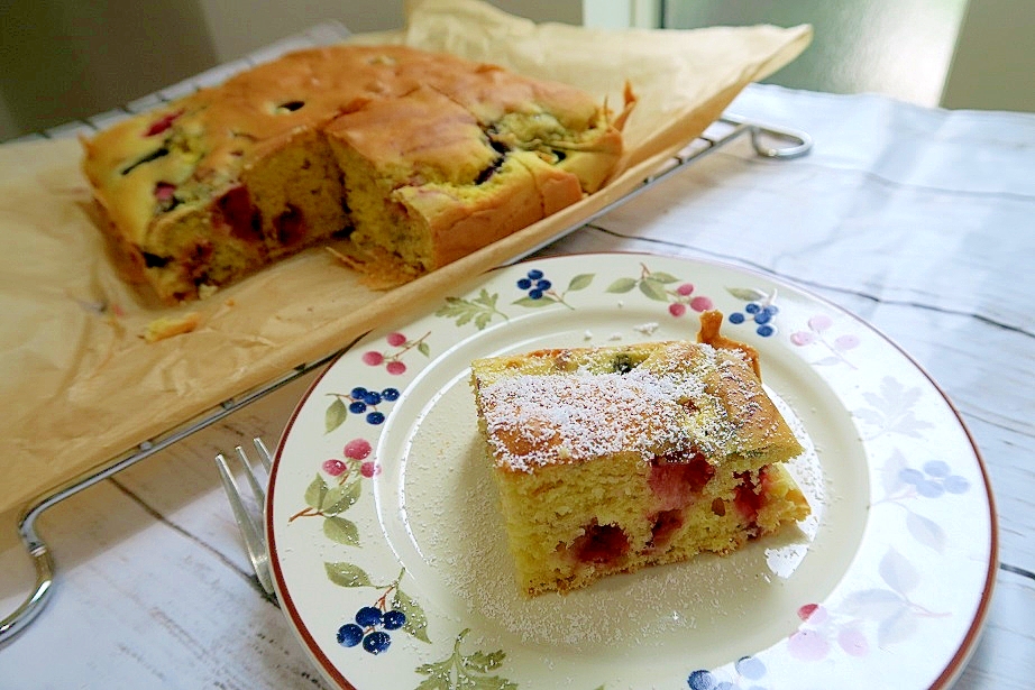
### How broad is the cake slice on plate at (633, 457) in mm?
For the cake slice on plate at (633, 457), the width is 83 mm.

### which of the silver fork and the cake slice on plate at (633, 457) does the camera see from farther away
Depth comparison of the silver fork and the cake slice on plate at (633, 457): the farther is the silver fork.

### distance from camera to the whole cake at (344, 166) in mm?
The z-distance from the camera to the whole cake at (344, 166) is 489 mm.

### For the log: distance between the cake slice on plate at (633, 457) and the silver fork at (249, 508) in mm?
A string stretched from the cake slice on plate at (633, 457) to the silver fork at (249, 508) would measure 123 mm.

